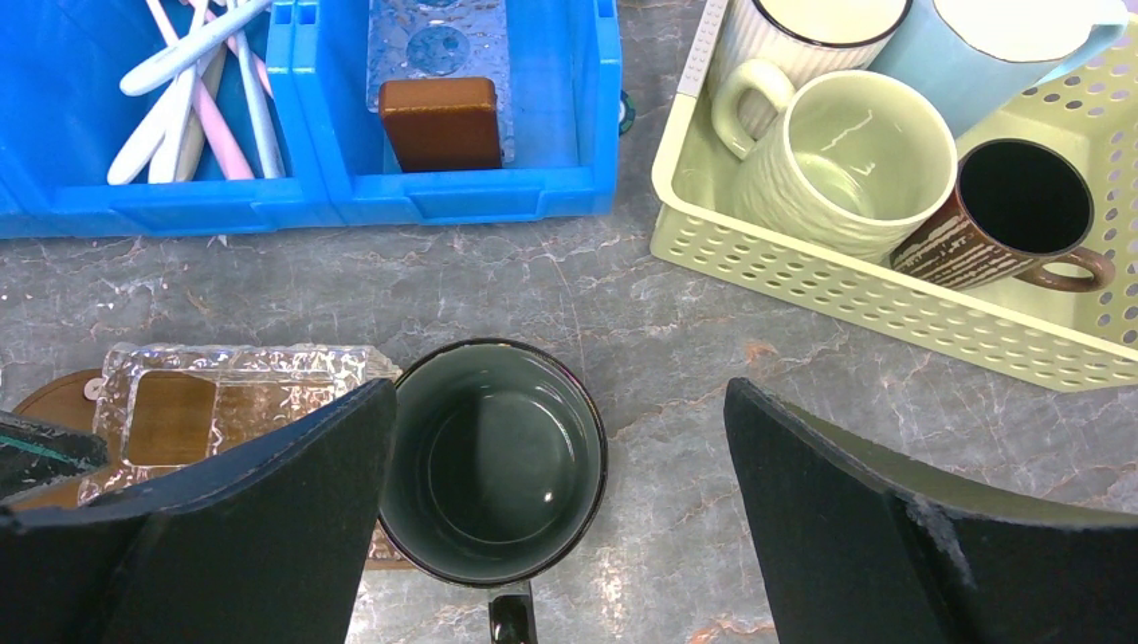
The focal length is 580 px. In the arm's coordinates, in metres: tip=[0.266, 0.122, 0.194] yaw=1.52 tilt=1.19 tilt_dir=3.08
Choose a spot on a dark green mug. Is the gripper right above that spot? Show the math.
Dark green mug: pixel (499, 450)
Where the gripper would land: (553, 444)
Offset right in the picture ≈ -0.027 m
Offset up in the picture ≈ -0.002 m
Picture right, in the arm's axes = (cos(yaw), sin(yaw)) = (cos(1.52), sin(1.52)) = (0.051, 0.999)
Picture up, in the arm's axes = (-sin(yaw), cos(yaw)) = (-0.999, 0.051)
Move = offset right * picture right + offset up * picture up = -0.027 * (0.051, 0.999) + (-0.002) * (-0.999, 0.051) = (0.001, -0.027) m
Goal = tip + move = (0.266, 0.122) + (0.001, -0.027) = (0.267, 0.095) m
Distance to move = sqrt(0.001^2 + (-0.027)^2) = 0.027 m
Lined up (within 0.02 m)? 0.027 >= 0.02, so no
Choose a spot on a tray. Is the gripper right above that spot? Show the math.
Tray: pixel (1036, 334)
Where the gripper would land: (553, 444)
Offset right in the picture ≈ 0.237 m
Offset up in the picture ≈ 0.050 m
Picture right, in the arm's axes = (cos(yaw), sin(yaw)) = (cos(1.52), sin(1.52)) = (0.051, 0.999)
Picture up, in the arm's axes = (-sin(yaw), cos(yaw)) = (-0.999, 0.051)
Move = offset right * picture right + offset up * picture up = 0.237 * (0.051, 0.999) + 0.050 * (-0.999, 0.051) = (-0.038, 0.239) m
Goal = tip + move = (0.266, 0.122) + (-0.038, 0.239) = (0.228, 0.361) m
Distance to move = sqrt((-0.038)^2 + 0.239^2) = 0.242 m
Lined up (within 0.02 m)? 0.242 >= 0.02, so no
